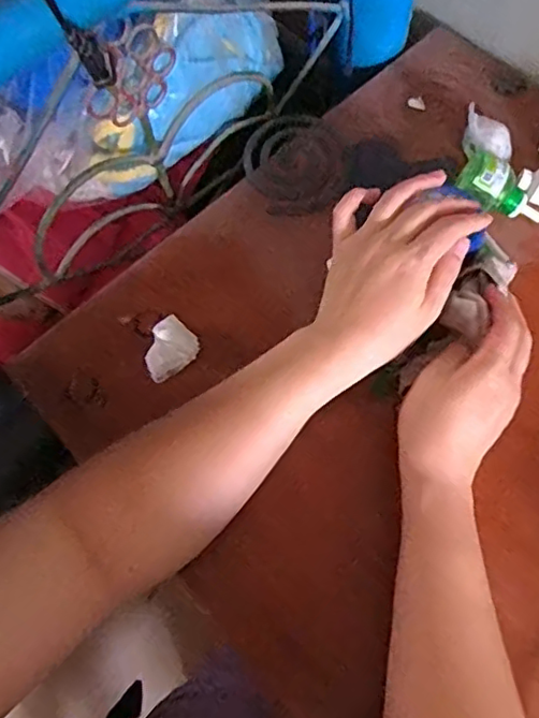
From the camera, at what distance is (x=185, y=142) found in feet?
1.74

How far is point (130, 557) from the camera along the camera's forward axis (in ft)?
1.24

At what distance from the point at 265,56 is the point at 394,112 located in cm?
12.6

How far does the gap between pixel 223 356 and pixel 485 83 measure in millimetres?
350

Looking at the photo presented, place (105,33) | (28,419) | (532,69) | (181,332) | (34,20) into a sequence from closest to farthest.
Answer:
(34,20), (105,33), (181,332), (532,69), (28,419)

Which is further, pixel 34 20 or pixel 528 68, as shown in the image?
pixel 528 68

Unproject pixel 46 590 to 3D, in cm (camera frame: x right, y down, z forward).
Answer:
(-11.8, 12.3, 34.9)

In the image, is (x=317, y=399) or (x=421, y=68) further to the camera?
(x=421, y=68)

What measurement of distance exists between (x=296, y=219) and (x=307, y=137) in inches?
3.50

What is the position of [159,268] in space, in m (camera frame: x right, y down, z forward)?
(-0.089, -0.073, 0.515)

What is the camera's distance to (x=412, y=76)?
56.9 centimetres

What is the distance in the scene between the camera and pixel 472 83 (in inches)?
22.17

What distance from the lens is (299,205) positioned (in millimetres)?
532

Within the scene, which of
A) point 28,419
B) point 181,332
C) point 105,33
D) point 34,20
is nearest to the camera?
point 34,20

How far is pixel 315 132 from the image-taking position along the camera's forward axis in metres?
0.56

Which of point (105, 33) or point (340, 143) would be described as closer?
point (105, 33)

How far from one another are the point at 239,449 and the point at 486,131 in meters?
0.33

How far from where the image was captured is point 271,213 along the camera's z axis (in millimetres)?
526

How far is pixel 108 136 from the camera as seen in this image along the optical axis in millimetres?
493

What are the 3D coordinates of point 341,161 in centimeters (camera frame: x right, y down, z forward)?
(6.4, -17.5, 55.2)

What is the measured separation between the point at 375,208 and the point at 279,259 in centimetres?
10.4

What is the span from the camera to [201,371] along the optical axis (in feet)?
1.61

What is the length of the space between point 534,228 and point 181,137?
300 mm
